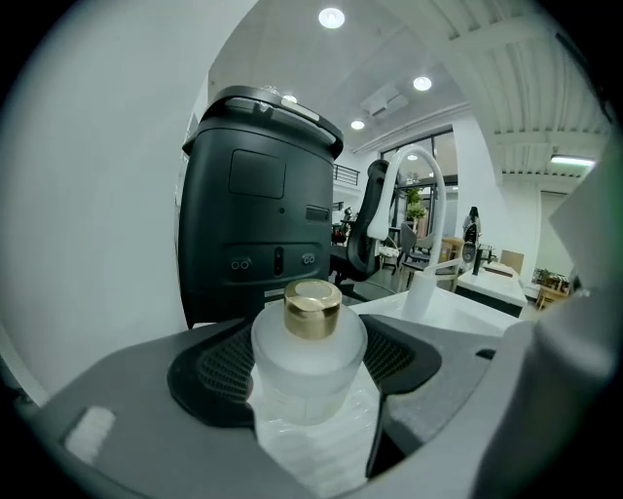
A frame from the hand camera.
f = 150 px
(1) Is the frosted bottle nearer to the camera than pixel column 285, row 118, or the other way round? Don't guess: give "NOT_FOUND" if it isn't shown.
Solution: the frosted bottle
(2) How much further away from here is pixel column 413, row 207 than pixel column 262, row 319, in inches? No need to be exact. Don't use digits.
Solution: one hundred ninety inches
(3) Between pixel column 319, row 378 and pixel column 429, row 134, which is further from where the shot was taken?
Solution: pixel column 429, row 134
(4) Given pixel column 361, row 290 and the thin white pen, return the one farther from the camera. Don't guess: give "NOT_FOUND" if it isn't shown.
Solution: NOT_FOUND
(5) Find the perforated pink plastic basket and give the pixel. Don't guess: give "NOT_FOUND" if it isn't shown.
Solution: NOT_FOUND
